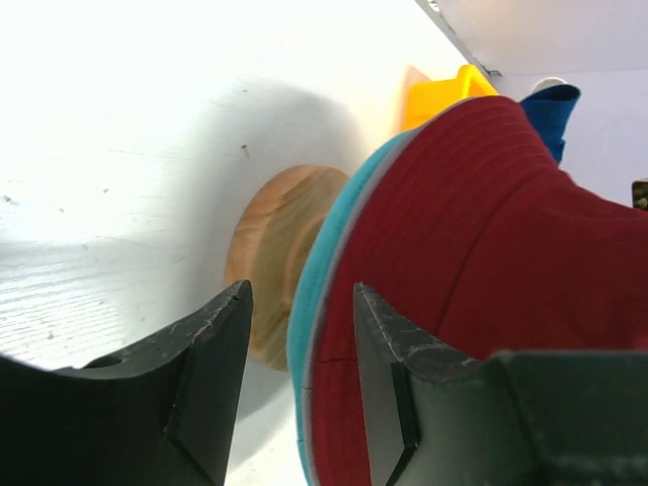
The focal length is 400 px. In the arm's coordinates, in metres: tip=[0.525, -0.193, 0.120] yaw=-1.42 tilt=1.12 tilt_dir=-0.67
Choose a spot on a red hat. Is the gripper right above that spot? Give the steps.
Red hat: at (478, 238)
Where the gripper would land: (149, 256)
Error right in the picture ≈ 0.078 m
Error up in the picture ≈ 0.012 m
Picture right, in the arm's axes = (cos(yaw), sin(yaw)) = (cos(-1.42), sin(-1.42)) = (0.150, -0.989)
Picture up, in the arm's axes = (-sin(yaw), cos(yaw)) = (0.989, 0.150)
Move = error right × picture right + error up × picture up = 0.078 × (0.150, -0.989) + 0.012 × (0.989, 0.150) = (0.024, -0.075) m
Goal = tip + move = (0.525, -0.193) + (0.024, -0.075) = (0.549, -0.268) m
Length of the move = √(0.024² + (-0.075)²) = 0.079 m
Lined up (within 0.02 m)? 0.079 ≥ 0.02, so no
